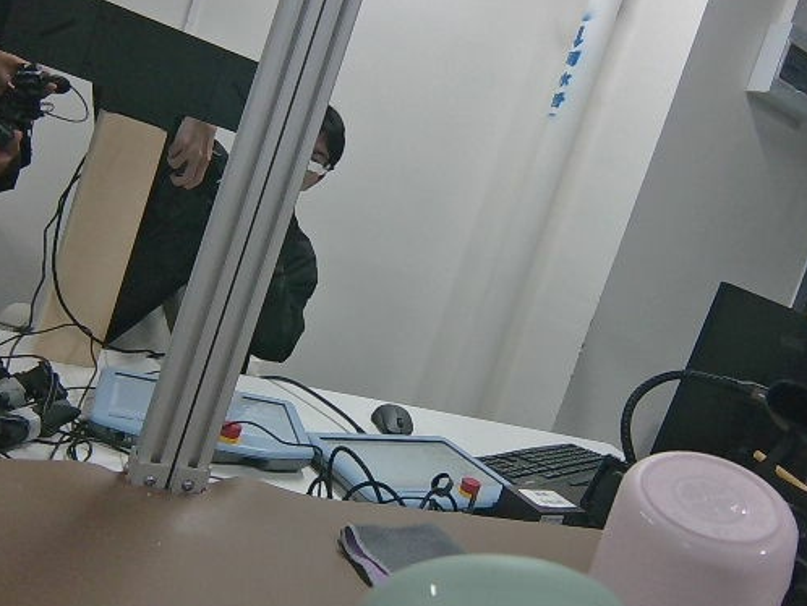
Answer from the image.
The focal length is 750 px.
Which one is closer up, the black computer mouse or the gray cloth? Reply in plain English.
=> Looking at the black computer mouse and the gray cloth, what sits nearer the lens is the gray cloth.
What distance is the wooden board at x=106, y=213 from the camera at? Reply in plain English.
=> The depth at the wooden board at x=106, y=213 is 114.6 cm.
